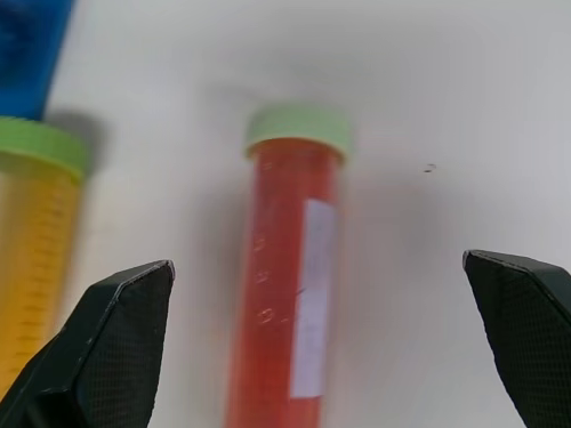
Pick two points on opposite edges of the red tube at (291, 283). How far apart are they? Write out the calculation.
True size ≈ 2.7 cm
Endpoints: (242, 278), (330, 288)
Size in the image = √((330 − 242)² + (288 − 278)²) = 89 px
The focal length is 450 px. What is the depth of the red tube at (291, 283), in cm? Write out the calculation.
Depth = focal length × true size / size in the image = 450 × 2.7 / 89 = 13.7 cm
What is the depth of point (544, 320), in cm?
7.3
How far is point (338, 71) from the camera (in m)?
0.170
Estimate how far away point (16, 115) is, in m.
0.167
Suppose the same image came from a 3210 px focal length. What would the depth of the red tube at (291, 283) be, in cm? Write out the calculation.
Depth = focal length × true size / size in the image = 3210 × 2.7 / 89 = 97.4 cm
